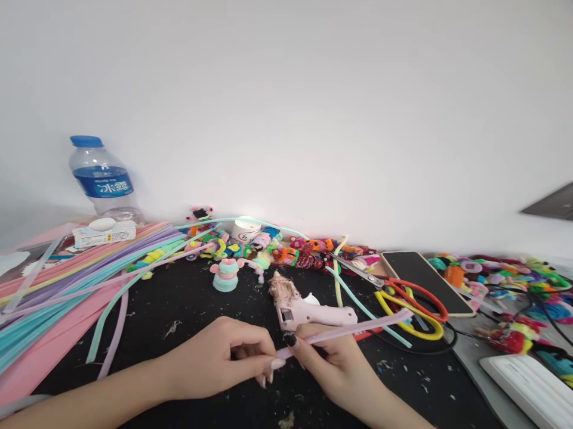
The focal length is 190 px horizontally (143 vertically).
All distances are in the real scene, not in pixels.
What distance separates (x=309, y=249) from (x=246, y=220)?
0.14 metres

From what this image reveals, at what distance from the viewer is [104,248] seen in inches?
10.53

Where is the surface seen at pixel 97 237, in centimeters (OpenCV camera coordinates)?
(-31.8, 5.2, 28.1)

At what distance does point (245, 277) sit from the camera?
1.061 ft

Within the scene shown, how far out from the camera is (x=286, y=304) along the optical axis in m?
0.27

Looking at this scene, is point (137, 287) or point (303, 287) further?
point (303, 287)

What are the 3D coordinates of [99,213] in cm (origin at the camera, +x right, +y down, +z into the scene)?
(-33.5, -0.3, 29.9)

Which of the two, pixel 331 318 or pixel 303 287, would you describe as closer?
pixel 331 318

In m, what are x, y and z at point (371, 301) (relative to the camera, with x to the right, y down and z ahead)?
(0.145, 0.202, 0.347)

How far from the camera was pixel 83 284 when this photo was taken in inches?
8.88

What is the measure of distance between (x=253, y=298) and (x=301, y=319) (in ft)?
0.26

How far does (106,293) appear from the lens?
23.4 centimetres

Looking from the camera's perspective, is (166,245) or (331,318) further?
(166,245)

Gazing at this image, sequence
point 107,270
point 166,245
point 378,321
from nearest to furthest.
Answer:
point 378,321 → point 107,270 → point 166,245

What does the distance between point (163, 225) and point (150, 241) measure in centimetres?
5.0

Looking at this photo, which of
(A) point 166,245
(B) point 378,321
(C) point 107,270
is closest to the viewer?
(B) point 378,321

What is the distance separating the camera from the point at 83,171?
236mm

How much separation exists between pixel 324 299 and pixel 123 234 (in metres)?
0.37

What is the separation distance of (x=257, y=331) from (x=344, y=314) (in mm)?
146

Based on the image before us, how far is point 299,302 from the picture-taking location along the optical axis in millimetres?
280

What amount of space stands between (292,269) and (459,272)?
0.34 meters

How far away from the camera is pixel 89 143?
0.738 ft

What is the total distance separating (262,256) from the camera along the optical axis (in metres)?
0.34
